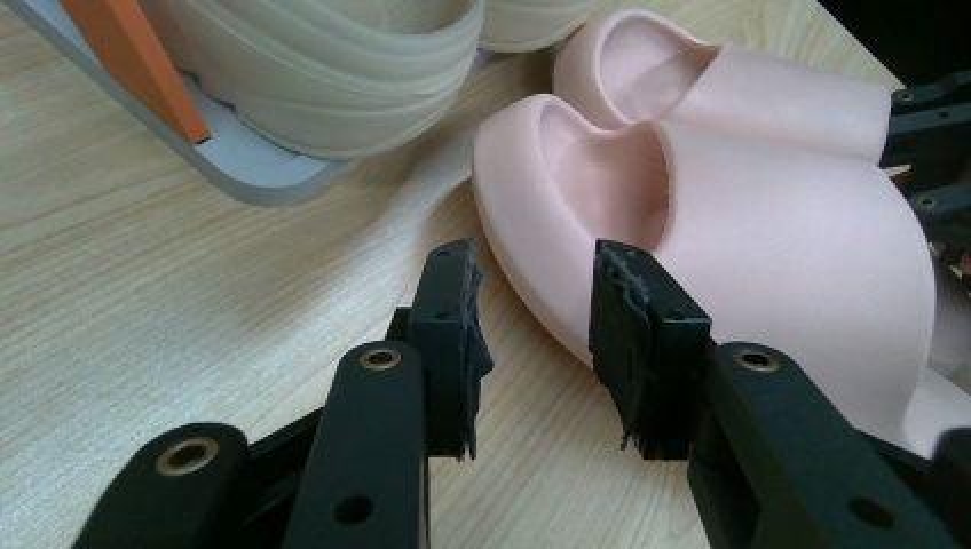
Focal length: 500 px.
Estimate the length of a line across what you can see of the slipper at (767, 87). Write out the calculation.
Physical size ≈ 14.3 cm
Endpoints: (558, 60), (889, 103)
Apparent size = √((889 − 558)² + (103 − 60)²) = 334 px
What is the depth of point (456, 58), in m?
0.158
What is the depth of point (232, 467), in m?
0.056
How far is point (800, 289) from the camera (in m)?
0.136
